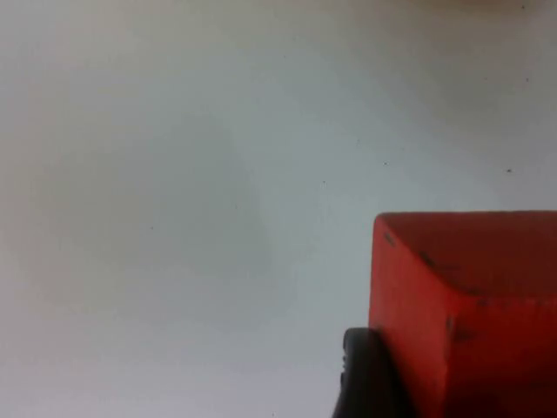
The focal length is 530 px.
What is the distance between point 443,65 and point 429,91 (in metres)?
0.017

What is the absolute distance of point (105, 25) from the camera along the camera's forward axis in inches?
12.01

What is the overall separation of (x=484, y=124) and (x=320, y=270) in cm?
12.7

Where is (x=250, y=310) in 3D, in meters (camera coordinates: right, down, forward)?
(-0.018, 0.051, 0.297)

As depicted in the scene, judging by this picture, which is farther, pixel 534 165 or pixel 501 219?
pixel 534 165

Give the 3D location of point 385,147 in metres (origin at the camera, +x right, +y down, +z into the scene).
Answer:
(0.059, -0.041, 0.308)

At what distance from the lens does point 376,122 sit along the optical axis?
30.9cm

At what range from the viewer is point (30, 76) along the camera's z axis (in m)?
0.301

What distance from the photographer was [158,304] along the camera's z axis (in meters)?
0.295

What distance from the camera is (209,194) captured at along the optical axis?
0.301m

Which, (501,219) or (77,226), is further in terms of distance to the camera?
(77,226)

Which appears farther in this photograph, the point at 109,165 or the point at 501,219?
the point at 109,165

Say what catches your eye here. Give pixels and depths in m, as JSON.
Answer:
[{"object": "red cube", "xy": [466, 304], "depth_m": 0.078}]

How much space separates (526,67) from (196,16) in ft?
0.637

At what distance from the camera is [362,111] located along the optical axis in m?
0.309

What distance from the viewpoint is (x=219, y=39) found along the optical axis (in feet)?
1.010

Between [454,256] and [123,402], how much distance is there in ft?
0.807

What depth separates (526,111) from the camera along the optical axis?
314 mm
